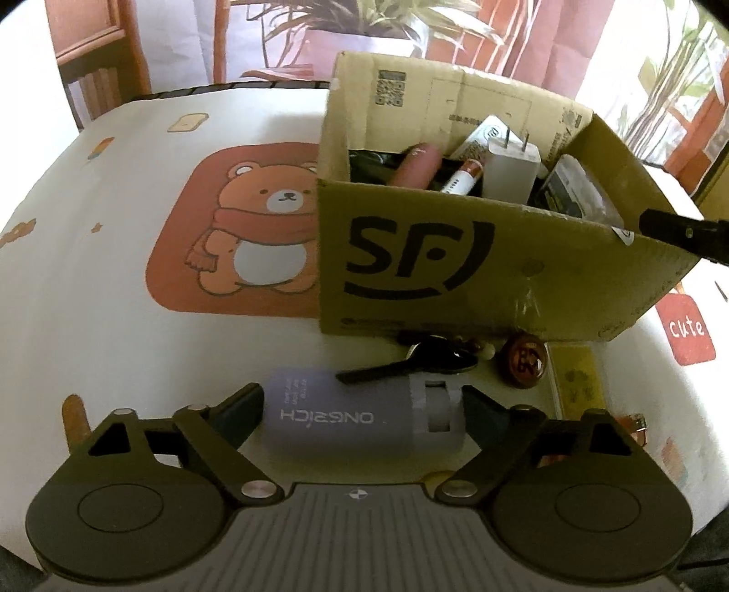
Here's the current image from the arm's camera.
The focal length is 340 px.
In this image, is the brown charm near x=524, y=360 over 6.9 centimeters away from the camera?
yes
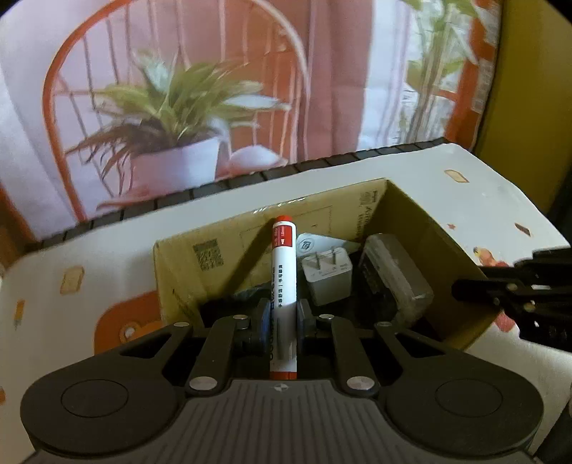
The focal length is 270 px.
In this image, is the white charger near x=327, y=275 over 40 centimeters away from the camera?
no
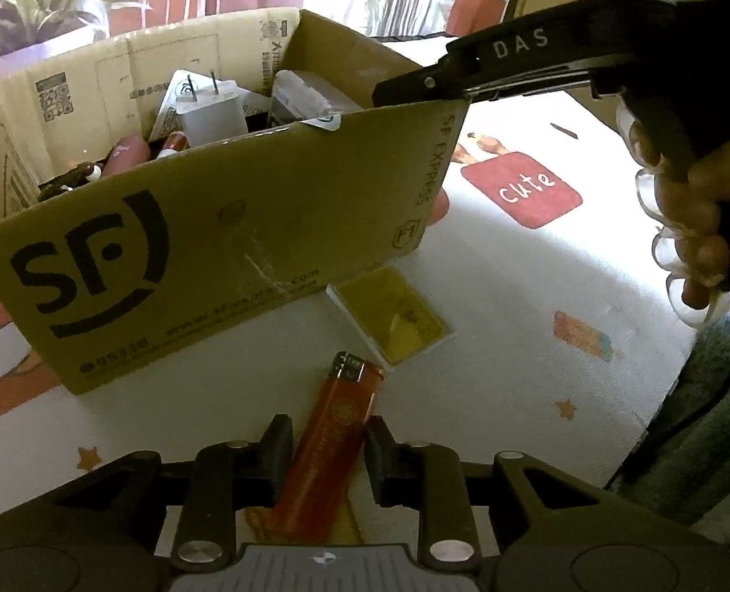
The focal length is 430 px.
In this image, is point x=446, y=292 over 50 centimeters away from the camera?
no
